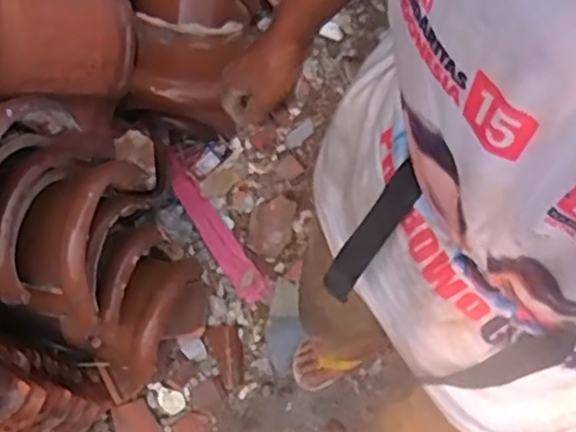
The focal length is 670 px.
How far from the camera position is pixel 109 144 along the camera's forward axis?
1.27 m

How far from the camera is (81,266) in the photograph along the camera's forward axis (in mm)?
905

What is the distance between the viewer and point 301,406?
1.21 metres

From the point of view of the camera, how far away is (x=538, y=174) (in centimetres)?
26.6

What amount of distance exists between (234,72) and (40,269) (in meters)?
0.47

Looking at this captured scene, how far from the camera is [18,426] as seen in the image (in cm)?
94.0

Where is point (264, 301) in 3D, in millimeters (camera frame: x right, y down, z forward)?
(-49, 163, 1278)

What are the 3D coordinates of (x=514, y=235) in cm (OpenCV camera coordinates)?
(10.1, 0.9, 31.5)

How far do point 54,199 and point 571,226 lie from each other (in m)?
0.81

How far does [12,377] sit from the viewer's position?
0.95m

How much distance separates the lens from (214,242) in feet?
4.35

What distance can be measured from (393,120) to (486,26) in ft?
0.76

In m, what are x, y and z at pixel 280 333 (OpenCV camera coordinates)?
(-0.020, 0.215, 1.238)

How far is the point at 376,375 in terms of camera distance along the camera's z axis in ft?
4.08

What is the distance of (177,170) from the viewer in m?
1.36

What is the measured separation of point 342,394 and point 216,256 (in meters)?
0.35
